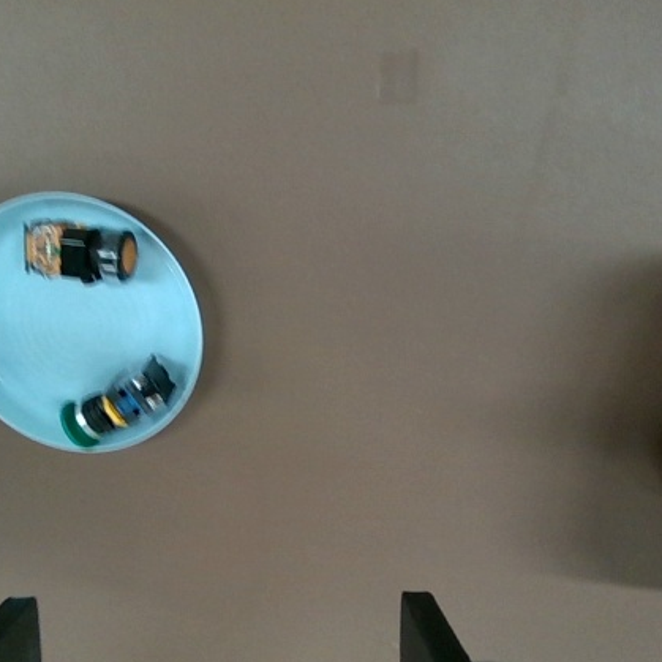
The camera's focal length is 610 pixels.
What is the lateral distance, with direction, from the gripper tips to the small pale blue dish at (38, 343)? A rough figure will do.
15 cm to the left.

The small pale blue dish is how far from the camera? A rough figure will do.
Around 45 cm.

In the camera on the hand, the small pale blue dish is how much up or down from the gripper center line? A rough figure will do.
6 cm up.

